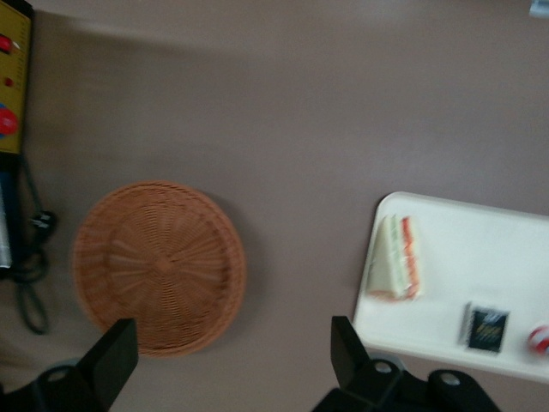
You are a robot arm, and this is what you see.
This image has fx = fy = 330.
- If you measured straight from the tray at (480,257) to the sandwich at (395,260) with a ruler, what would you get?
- ~5.8 inches
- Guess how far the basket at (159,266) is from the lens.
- ~23.0 inches
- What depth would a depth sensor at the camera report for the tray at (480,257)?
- ~21.8 inches
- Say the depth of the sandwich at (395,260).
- ~21.7 inches
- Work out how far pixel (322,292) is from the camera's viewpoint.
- ~22.9 inches
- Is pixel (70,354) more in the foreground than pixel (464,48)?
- no
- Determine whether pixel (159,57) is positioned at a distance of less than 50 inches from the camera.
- yes
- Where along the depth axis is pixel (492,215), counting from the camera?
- ~21.6 inches
